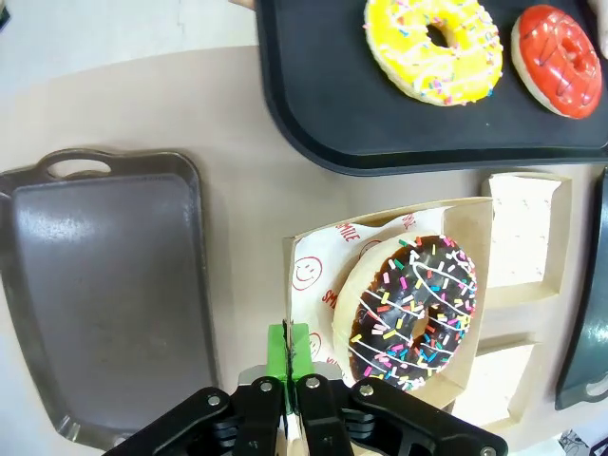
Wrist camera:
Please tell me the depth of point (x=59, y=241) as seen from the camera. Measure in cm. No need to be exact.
32 cm
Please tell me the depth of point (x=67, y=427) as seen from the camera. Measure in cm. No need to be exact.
37 cm
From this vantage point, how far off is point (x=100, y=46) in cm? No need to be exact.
29 cm
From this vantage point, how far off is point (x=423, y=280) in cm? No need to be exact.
15 cm
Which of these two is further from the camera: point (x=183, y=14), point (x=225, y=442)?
point (x=183, y=14)
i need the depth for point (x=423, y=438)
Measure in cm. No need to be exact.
8 cm
